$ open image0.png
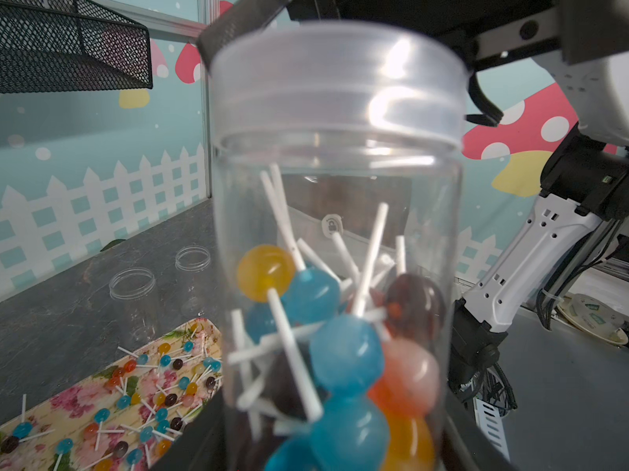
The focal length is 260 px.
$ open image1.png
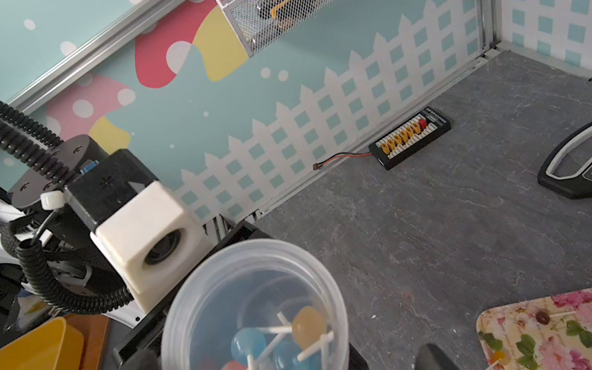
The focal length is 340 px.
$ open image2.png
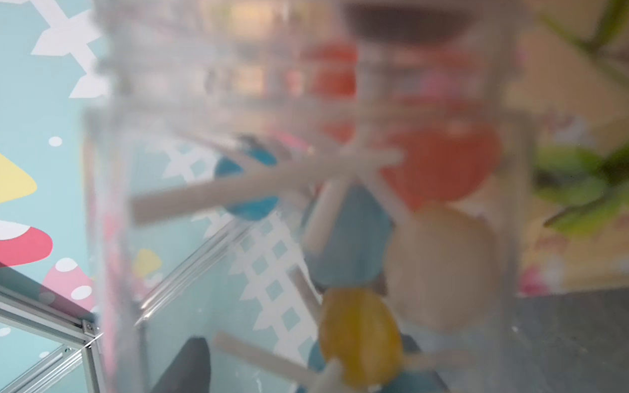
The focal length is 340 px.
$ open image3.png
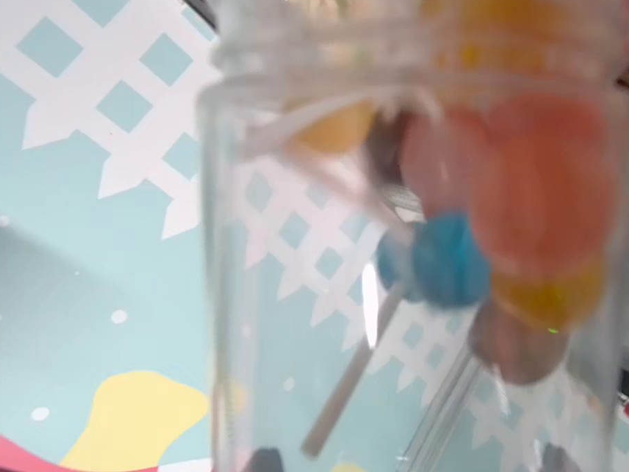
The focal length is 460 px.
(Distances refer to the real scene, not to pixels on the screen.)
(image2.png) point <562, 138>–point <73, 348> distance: 80.6 cm
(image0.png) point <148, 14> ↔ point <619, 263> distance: 170.1 cm
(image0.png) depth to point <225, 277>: 6.7 cm
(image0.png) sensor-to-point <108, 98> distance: 56.7 cm
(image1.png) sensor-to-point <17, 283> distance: 42.1 cm
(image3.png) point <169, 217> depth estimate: 46.3 cm
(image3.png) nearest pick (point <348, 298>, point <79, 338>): point <348, 298>
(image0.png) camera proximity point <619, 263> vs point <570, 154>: point <570, 154>
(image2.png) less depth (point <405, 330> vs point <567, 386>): point <405, 330>
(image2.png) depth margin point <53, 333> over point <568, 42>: 51.3 cm
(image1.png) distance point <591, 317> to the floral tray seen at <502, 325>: 9.0 cm
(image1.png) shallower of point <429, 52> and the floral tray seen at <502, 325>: the floral tray seen at <502, 325>
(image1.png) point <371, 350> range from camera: 48.4 cm
